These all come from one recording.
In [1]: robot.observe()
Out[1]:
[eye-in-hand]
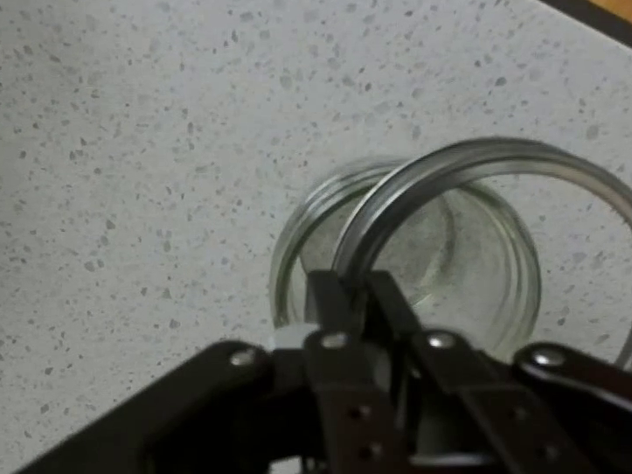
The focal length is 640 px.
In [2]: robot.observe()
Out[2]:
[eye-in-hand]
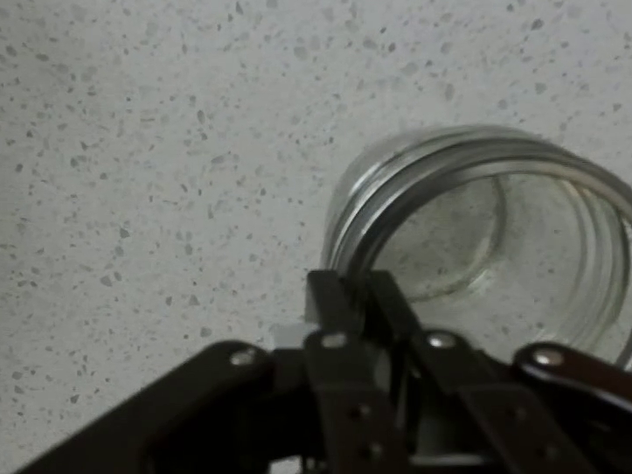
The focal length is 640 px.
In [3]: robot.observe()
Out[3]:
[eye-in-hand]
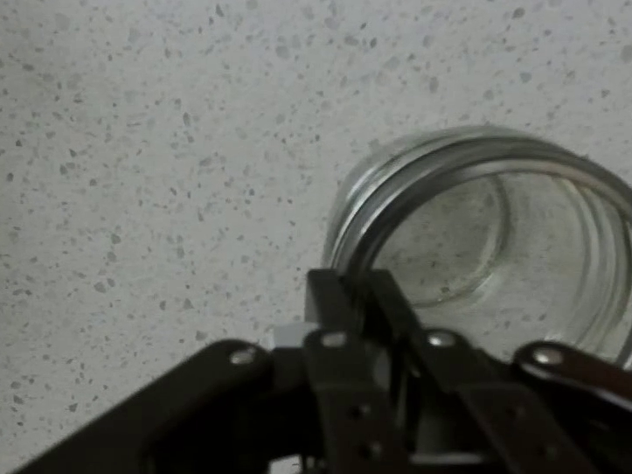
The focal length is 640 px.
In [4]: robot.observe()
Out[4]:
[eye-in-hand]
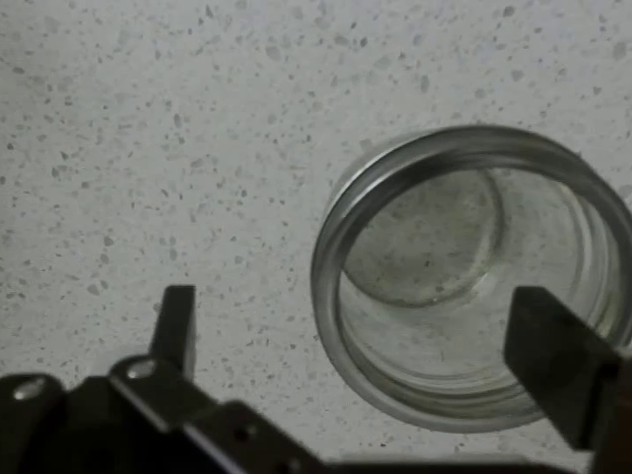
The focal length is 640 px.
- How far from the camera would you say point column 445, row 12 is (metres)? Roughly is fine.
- about 0.23 m
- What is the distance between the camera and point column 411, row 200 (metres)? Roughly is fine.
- about 0.24 m
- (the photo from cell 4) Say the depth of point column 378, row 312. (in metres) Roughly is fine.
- about 0.25 m
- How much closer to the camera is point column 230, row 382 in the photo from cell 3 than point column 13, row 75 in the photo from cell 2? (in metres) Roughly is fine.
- 0.10 m
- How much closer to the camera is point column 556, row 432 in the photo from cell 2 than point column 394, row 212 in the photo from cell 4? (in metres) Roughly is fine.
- 0.14 m
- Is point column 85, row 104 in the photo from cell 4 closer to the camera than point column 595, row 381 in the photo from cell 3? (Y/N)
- N
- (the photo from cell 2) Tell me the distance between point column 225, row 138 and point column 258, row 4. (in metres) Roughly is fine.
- about 0.05 m
